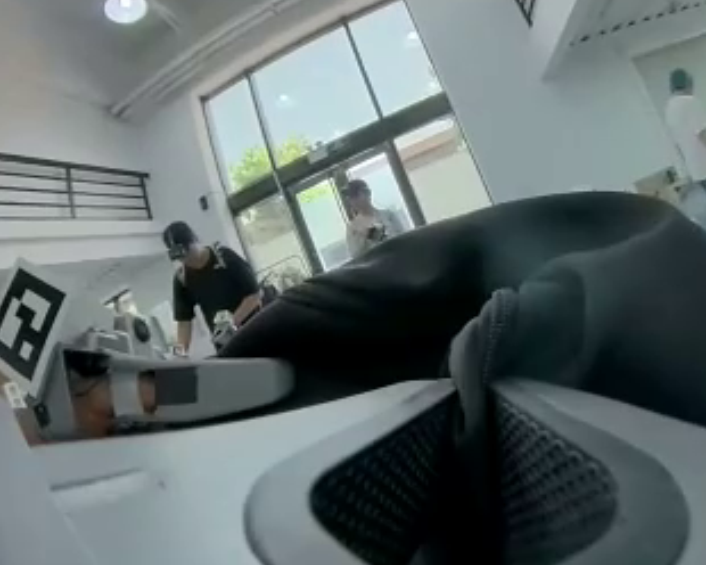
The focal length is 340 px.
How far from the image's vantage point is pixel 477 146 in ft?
12.267

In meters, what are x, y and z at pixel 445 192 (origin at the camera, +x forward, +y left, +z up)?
(4.200, -1.138, 1.139)

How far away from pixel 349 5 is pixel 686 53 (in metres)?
4.689

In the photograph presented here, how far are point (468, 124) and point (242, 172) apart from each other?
3407mm

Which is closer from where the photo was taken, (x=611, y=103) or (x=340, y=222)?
(x=611, y=103)

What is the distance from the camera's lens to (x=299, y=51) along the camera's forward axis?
4.556 m

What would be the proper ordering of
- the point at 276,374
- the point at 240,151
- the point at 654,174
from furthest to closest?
the point at 240,151
the point at 654,174
the point at 276,374

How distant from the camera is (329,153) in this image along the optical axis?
464.9 centimetres

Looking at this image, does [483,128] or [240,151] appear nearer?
[483,128]

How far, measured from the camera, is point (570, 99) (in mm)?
3130

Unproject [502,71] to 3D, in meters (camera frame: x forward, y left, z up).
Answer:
(3.387, -1.677, 2.550)

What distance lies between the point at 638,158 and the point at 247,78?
570.5 cm

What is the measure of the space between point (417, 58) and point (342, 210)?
2.317 meters

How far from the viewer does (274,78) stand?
4.784m

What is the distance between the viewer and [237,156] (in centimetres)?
522.1

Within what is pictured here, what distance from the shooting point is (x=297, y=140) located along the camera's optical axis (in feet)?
15.773

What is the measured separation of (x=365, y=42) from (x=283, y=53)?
4.247 ft

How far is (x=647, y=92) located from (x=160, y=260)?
7.267 m

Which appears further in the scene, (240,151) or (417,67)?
(240,151)

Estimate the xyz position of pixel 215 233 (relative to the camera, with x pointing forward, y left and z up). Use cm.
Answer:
(514.1, 200.1, 64.7)

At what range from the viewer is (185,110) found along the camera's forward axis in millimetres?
5031

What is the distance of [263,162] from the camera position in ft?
16.635

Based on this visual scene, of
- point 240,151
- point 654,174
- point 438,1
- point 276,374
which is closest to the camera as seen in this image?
point 276,374
